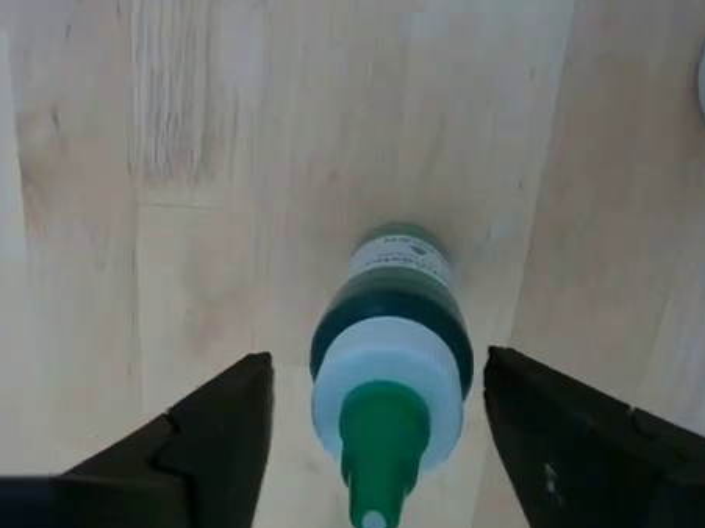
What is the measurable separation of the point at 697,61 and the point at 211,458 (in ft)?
0.569

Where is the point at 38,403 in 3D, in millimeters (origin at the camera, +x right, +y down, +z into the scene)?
(-137, 61, 212)

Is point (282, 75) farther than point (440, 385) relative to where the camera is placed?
Yes

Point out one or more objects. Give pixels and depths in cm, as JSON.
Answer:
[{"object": "green-capped food coloring bottle", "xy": [388, 371], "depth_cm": 8.9}]

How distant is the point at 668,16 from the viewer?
153mm

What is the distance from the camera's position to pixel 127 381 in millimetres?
204

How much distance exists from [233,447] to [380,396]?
0.086ft

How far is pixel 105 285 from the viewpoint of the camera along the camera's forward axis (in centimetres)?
19.4

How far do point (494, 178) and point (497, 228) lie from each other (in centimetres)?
1.7

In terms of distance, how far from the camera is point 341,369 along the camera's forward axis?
9.1 cm

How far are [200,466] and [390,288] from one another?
2.29 inches

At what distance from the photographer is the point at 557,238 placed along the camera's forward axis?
172mm

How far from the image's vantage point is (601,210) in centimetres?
16.9

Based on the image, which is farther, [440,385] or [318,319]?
[318,319]

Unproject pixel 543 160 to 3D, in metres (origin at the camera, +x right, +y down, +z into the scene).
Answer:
(0.061, -0.033, 0.166)

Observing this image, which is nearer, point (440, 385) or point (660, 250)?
point (440, 385)

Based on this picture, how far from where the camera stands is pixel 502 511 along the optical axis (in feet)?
0.663

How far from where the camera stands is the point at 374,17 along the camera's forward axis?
0.161 meters
